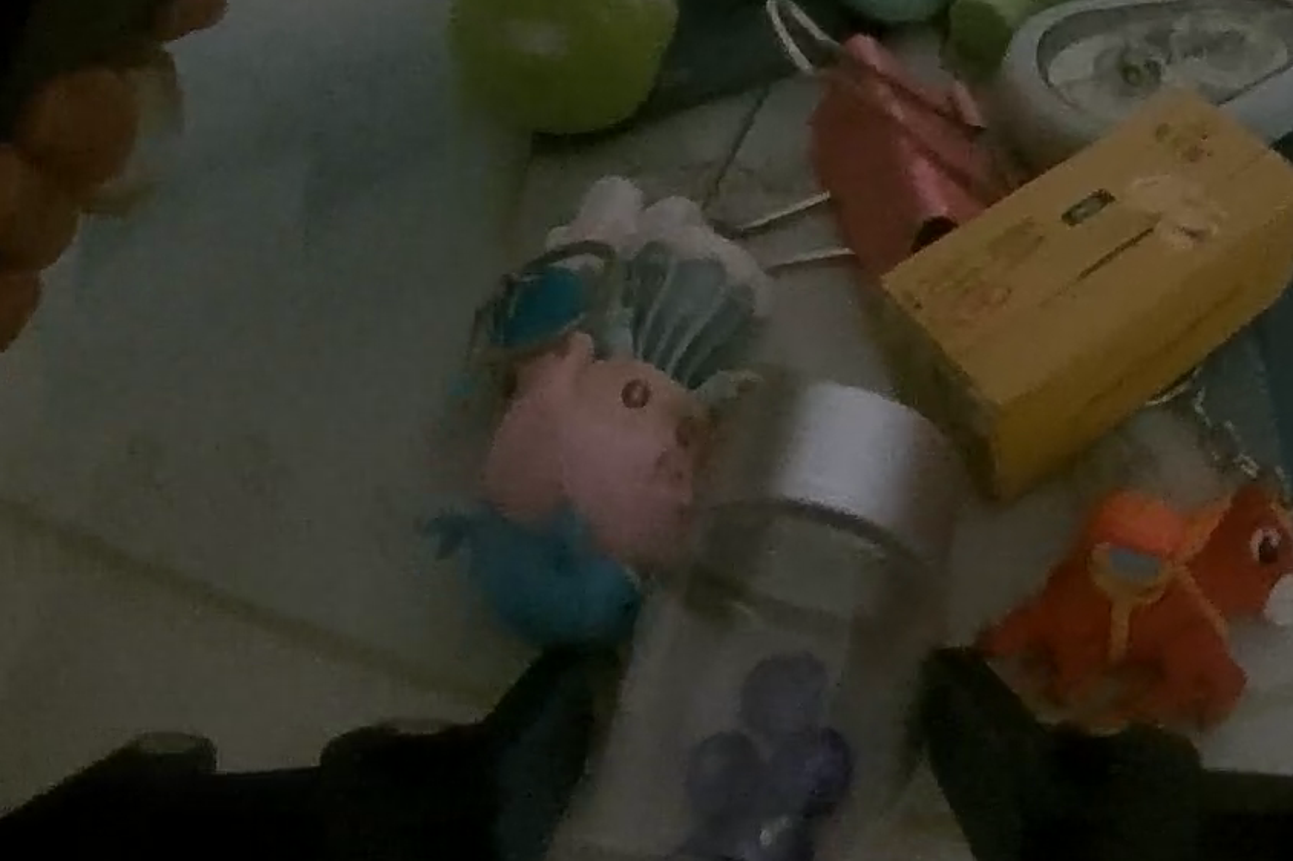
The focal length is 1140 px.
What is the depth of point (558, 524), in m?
0.163
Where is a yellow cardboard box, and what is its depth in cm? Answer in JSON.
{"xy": [1099, 271], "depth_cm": 16.3}
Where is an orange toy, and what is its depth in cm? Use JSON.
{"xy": [1160, 608], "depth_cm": 15.3}
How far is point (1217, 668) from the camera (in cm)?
15.0
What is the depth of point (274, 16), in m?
0.272
